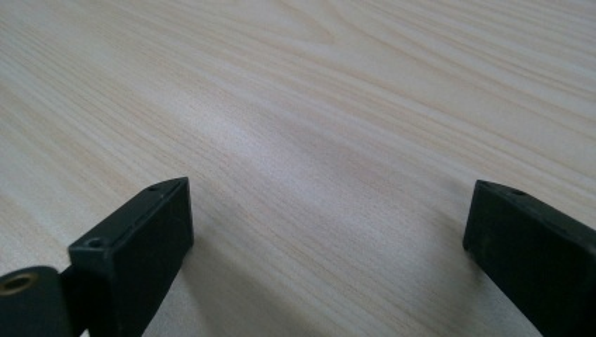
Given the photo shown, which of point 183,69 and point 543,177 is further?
point 183,69

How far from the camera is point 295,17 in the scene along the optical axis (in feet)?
0.499

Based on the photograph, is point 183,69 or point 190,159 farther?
point 183,69

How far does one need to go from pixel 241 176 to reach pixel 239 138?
0.054 ft

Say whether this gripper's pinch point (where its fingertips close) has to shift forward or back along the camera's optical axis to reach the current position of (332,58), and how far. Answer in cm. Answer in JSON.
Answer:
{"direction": "forward", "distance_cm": 2.7}

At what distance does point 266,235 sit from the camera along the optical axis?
101 millimetres

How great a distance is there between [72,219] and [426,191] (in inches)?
4.85

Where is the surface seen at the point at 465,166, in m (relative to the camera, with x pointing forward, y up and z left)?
(0.113, 0.001, -0.063)

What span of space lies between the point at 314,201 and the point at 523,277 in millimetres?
61

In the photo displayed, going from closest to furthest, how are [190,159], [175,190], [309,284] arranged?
1. [175,190]
2. [309,284]
3. [190,159]

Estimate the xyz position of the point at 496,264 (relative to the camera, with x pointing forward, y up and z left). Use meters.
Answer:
(0.076, -0.024, -0.050)

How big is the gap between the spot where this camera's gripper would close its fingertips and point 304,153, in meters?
0.014

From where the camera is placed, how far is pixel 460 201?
0.107 metres

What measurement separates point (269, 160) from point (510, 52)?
12.4cm

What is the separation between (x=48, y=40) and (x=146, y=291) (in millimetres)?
148

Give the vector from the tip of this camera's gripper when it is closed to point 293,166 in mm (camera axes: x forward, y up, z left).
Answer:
(1, 7, 10)

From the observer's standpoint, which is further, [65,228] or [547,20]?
[547,20]

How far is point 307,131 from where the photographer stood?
121 millimetres

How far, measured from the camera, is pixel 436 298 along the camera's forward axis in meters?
0.093

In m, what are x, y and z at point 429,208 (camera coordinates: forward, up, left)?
(0.106, -0.014, -0.046)

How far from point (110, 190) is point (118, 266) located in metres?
0.066

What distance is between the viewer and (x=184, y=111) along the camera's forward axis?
0.125 meters

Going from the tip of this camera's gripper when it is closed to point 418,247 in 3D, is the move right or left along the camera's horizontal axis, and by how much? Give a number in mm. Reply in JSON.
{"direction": "right", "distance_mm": 31}

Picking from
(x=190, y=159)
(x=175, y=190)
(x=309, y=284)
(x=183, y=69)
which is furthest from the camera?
(x=183, y=69)

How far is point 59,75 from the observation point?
134 millimetres

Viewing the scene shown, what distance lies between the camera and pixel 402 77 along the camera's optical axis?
134 mm

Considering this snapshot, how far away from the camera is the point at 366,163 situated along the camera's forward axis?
0.374 feet
